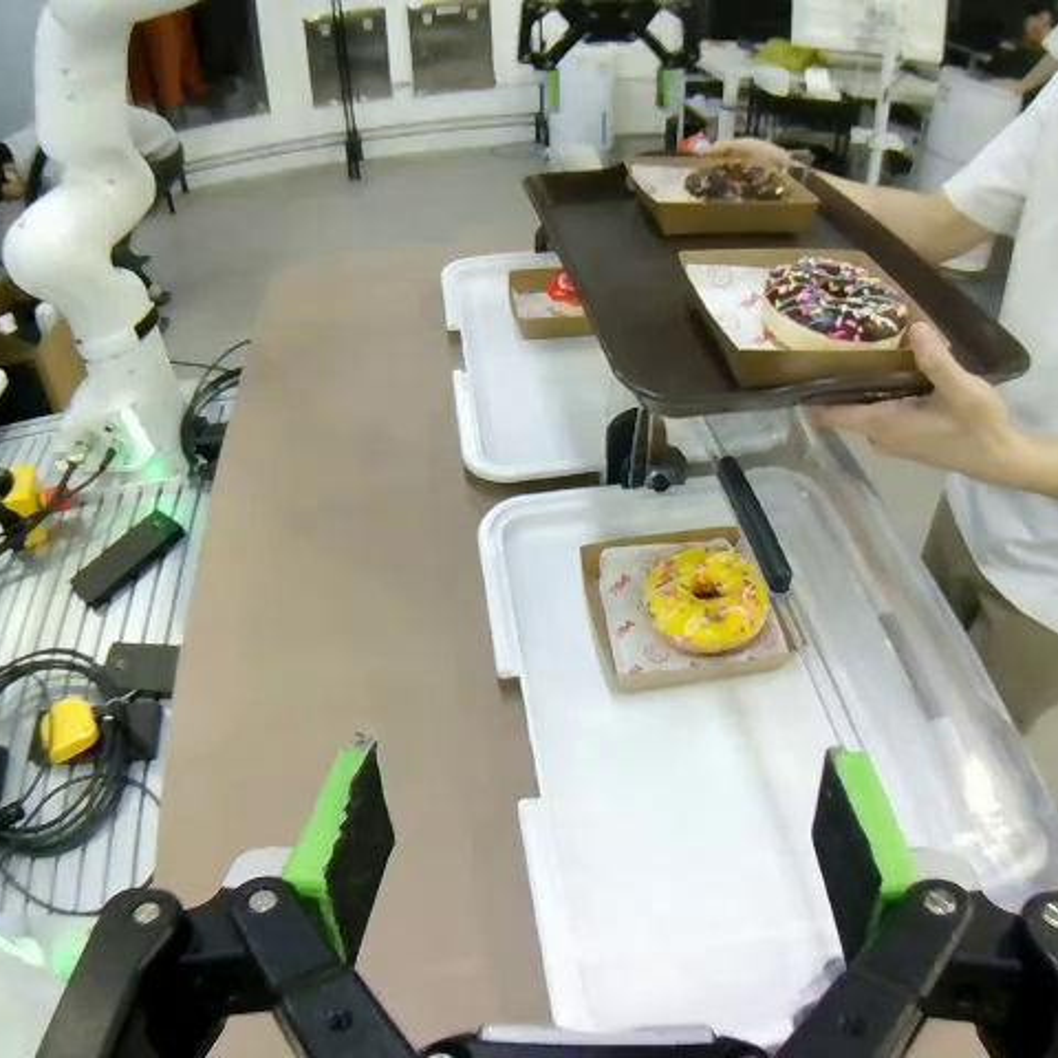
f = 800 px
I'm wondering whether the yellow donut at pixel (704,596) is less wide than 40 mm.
No
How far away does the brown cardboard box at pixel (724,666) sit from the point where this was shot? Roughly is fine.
Around 562 mm.
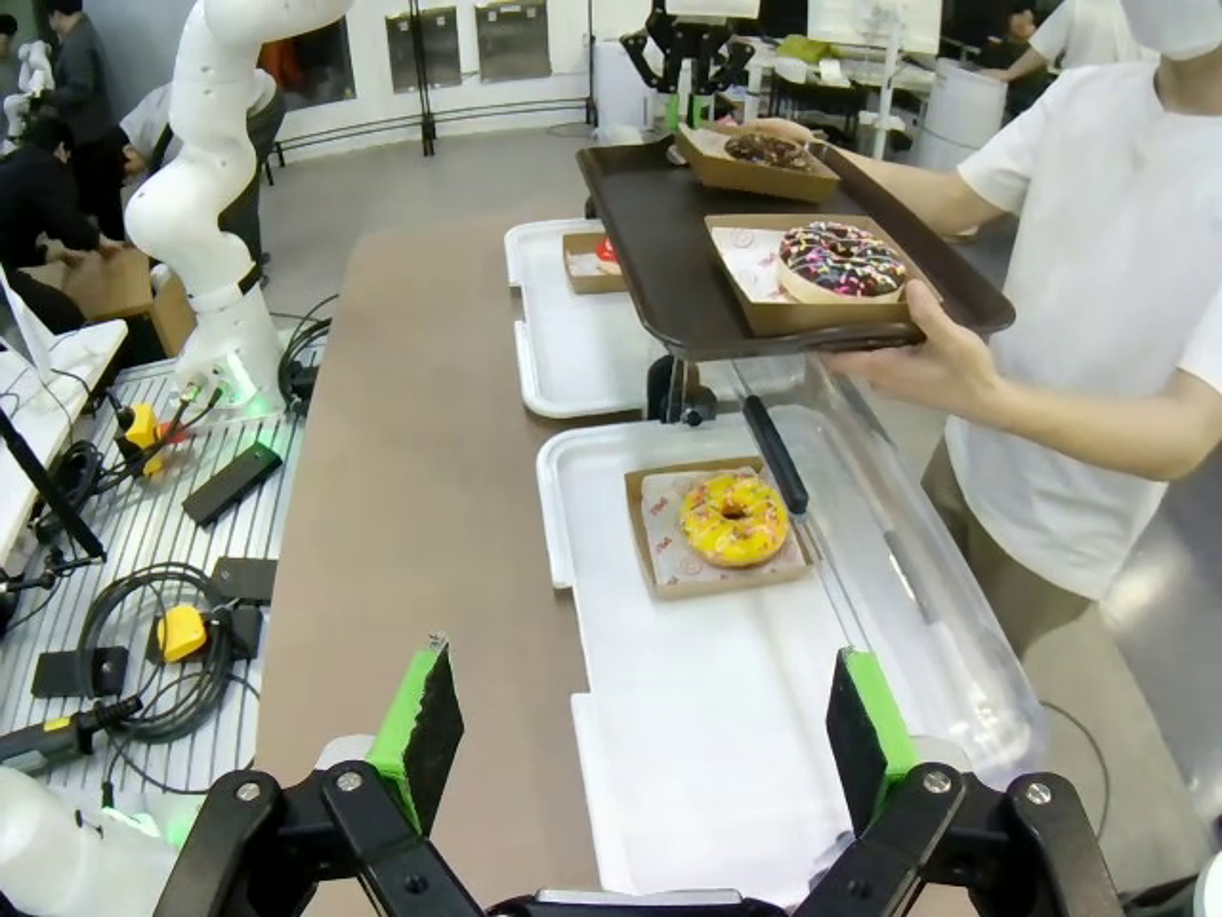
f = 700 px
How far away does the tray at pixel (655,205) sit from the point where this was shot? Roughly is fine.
Around 612 mm.
